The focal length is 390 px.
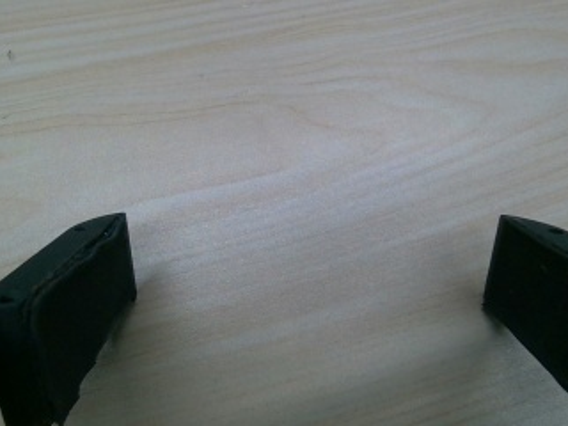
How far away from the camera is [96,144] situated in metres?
0.121

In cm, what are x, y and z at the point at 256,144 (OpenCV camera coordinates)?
(-0.9, -2.2, 12.3)

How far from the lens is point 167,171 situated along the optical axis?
11.8 cm

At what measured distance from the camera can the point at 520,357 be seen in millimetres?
96

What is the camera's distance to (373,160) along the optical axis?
0.396 feet

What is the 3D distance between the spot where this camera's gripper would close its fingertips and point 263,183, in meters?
0.021

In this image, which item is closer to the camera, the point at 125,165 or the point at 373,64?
the point at 125,165

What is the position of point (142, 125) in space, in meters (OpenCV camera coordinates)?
(-0.046, -0.029, 0.125)

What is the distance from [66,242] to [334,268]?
6.5 cm

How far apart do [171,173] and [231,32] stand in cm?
6.5

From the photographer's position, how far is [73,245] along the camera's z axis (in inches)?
2.78

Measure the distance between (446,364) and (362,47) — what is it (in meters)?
0.111

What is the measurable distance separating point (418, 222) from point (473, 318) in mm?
29

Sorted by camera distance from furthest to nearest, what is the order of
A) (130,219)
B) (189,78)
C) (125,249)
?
(189,78) → (130,219) → (125,249)

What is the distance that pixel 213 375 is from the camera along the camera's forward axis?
0.303 ft

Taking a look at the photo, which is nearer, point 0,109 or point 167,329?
point 167,329

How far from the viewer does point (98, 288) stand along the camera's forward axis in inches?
2.85

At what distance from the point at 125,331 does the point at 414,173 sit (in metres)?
0.093

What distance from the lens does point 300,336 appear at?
0.317 feet

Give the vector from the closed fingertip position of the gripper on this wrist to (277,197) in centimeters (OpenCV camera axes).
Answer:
(-0.9, -1.2, 0.1)

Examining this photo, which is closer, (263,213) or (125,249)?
(125,249)

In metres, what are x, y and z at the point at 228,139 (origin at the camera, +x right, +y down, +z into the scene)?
(-0.018, -0.024, 0.123)

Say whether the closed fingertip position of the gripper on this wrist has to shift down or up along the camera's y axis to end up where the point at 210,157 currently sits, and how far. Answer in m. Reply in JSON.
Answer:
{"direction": "up", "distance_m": 0.025}

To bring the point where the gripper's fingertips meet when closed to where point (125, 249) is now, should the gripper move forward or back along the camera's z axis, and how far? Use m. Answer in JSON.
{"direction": "back", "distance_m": 0.032}

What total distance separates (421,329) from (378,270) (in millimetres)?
18

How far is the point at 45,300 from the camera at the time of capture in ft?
0.192

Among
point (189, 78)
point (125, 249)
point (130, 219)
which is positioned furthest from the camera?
point (189, 78)
